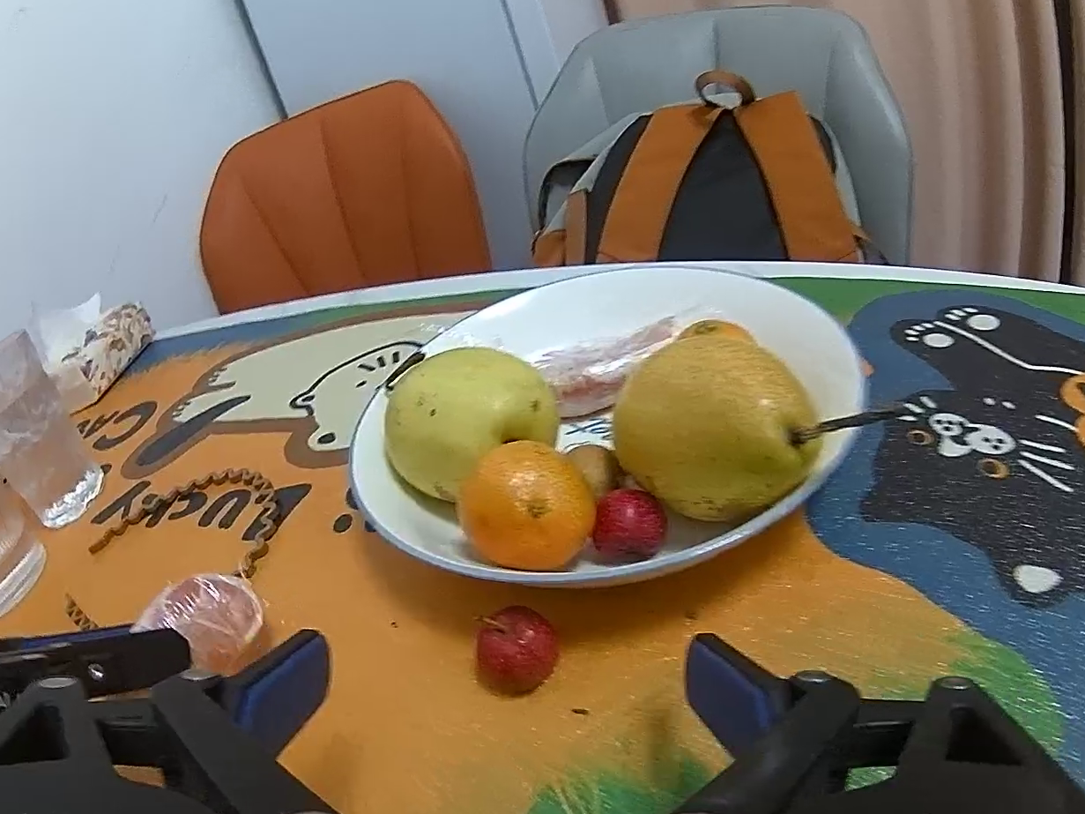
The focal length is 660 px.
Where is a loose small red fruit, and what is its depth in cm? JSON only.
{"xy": [516, 650], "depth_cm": 19.3}
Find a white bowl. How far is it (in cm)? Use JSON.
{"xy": [822, 341], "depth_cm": 23.9}
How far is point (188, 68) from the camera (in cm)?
87.9
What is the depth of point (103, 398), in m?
0.568
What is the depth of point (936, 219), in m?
1.134
